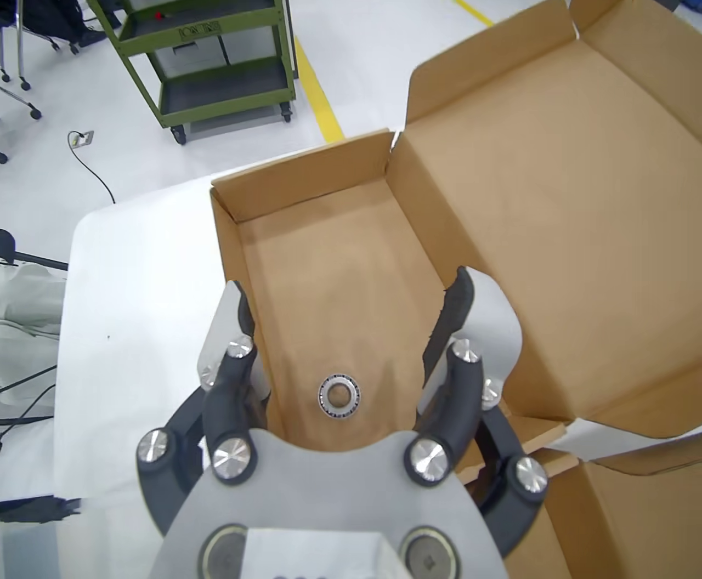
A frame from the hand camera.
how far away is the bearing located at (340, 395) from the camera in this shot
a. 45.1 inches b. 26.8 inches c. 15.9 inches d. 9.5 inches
d.

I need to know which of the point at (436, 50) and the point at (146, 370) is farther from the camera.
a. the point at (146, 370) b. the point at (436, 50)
b.

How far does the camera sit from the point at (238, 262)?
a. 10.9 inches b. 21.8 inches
a.

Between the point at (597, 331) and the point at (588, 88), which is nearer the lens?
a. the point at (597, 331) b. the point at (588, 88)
a.

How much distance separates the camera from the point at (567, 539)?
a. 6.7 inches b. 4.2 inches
a.

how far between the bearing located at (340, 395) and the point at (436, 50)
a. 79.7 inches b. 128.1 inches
a.

